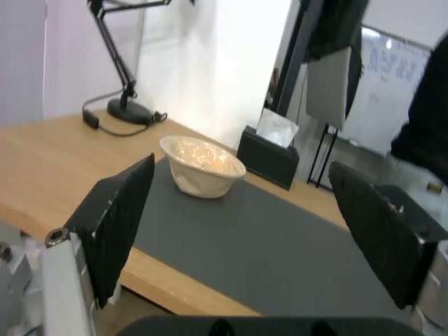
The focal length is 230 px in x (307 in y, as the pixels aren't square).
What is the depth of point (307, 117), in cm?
290.4
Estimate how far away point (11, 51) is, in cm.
83.7
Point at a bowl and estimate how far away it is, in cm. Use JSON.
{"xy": [206, 171], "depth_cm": 47.0}
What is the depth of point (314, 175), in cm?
291.0
